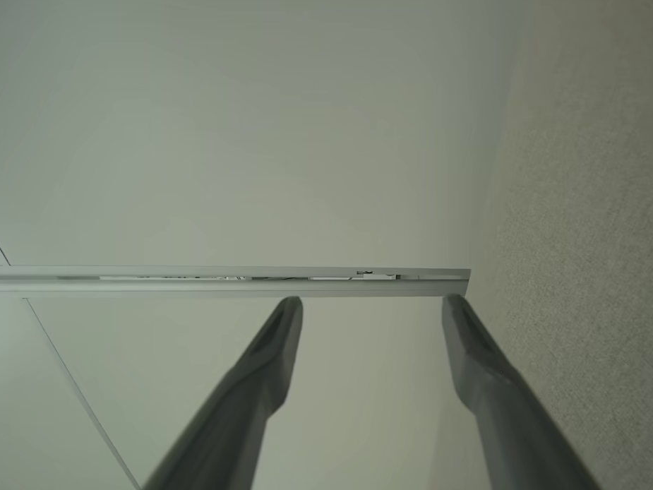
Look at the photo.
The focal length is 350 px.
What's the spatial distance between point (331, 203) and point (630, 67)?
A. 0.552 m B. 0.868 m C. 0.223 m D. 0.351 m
A
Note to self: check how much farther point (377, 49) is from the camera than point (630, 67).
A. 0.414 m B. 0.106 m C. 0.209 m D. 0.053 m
A
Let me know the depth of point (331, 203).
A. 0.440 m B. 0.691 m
B
